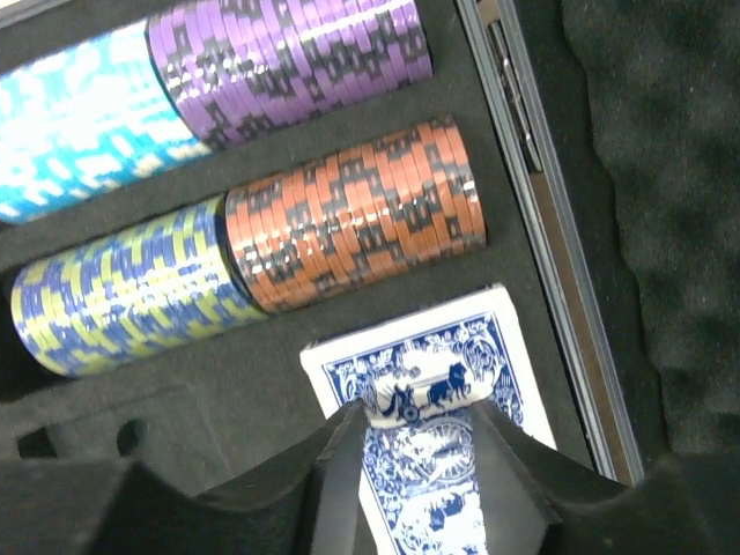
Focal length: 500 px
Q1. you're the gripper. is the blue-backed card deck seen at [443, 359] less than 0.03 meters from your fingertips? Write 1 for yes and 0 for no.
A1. 1

